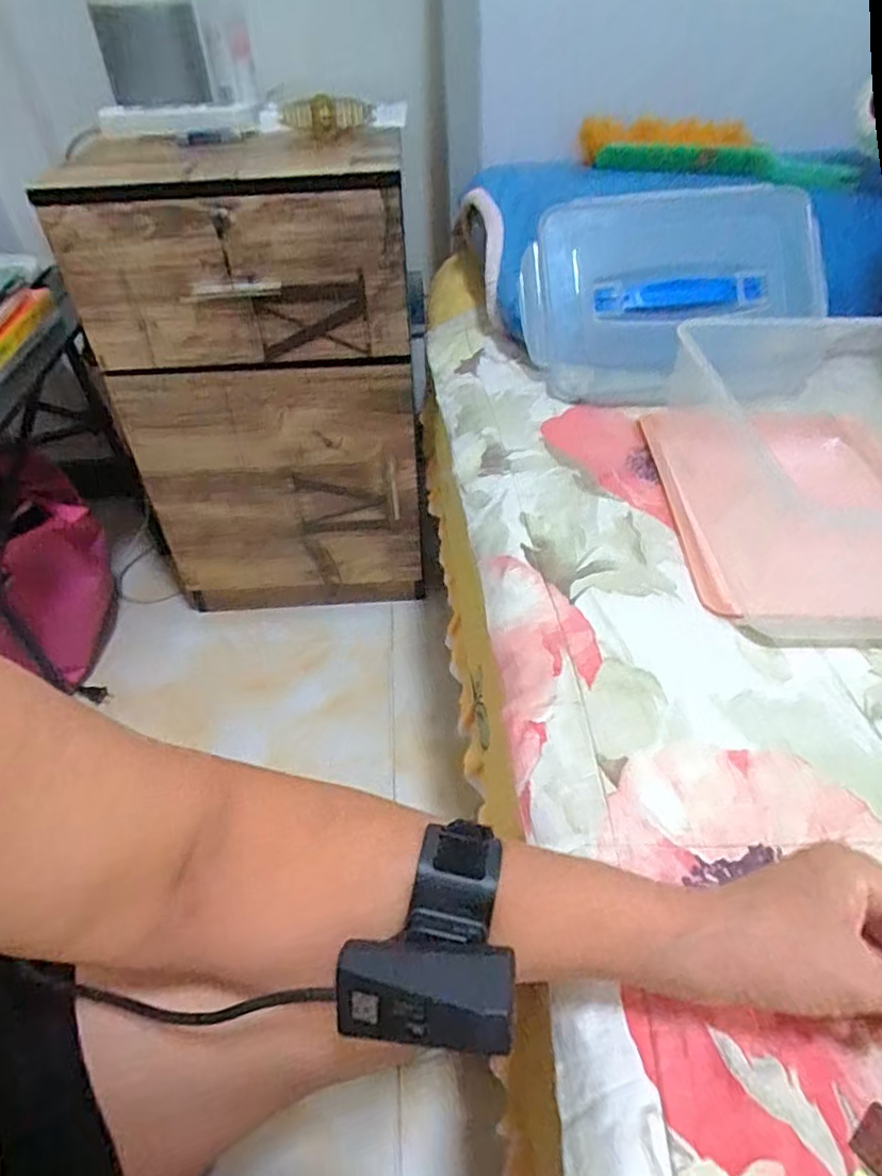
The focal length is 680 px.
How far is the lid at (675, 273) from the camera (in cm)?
76.0
